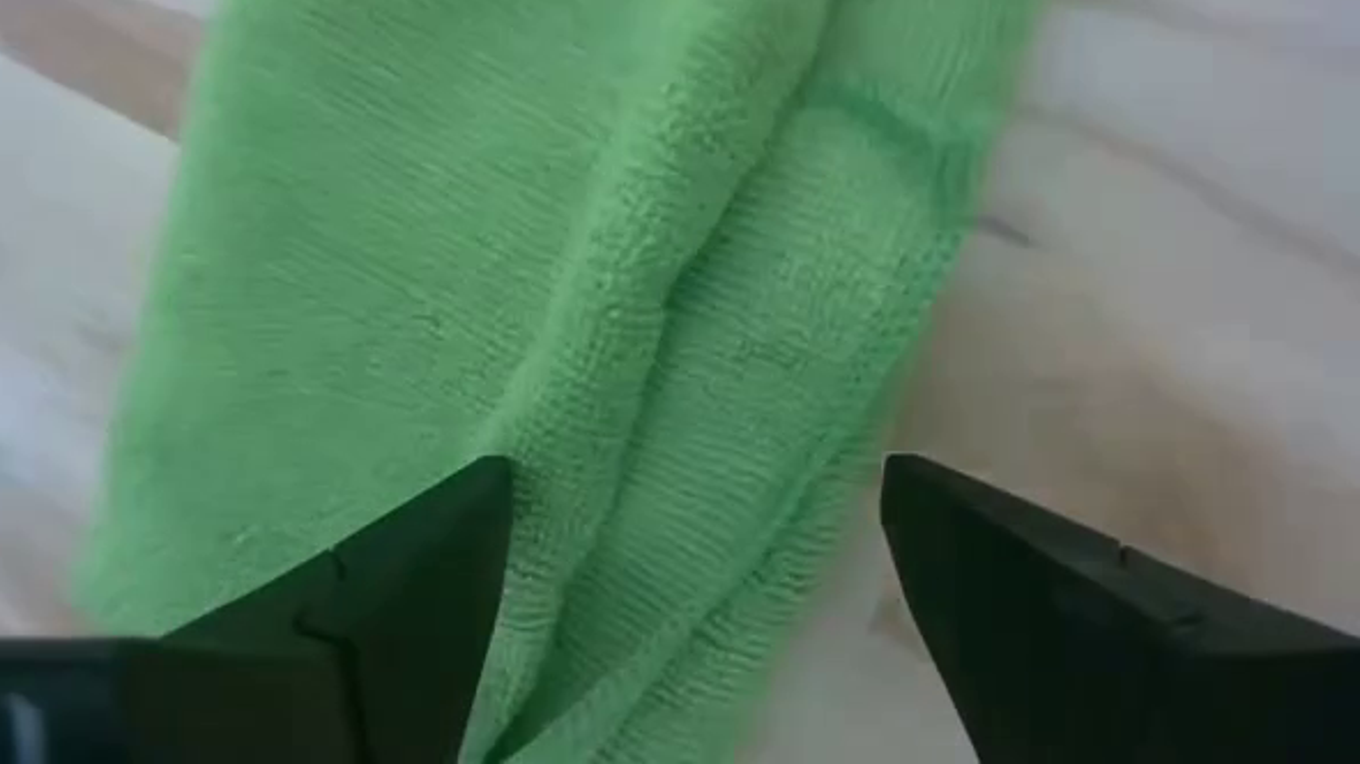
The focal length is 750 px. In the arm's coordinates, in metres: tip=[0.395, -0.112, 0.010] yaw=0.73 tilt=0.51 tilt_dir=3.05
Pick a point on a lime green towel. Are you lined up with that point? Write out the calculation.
Lime green towel: at (576, 281)
Spot straight below the gripper: (707, 474)
Gap right in the picture ≈ -0.017 m
Gap up in the picture ≈ 0.030 m
Picture right, in the arm's axes = (cos(yaw), sin(yaw)) = (cos(0.73), sin(0.73)) = (0.745, 0.667)
Picture up, in the arm's axes = (-sin(yaw), cos(yaw)) = (-0.667, 0.745)
Move = gap right × picture right + gap up × picture up = -0.017 × (0.745, 0.667) + 0.030 × (-0.667, 0.745) = (-0.033, 0.011) m
New position = tip + move = (0.395, -0.112) + (-0.033, 0.011) = (0.362, -0.101) m
Distance to move = √((-0.033)² + 0.011²) = 0.035 m
Lined up (within 0.02 m)? 0.035 ≥ 0.02, so no
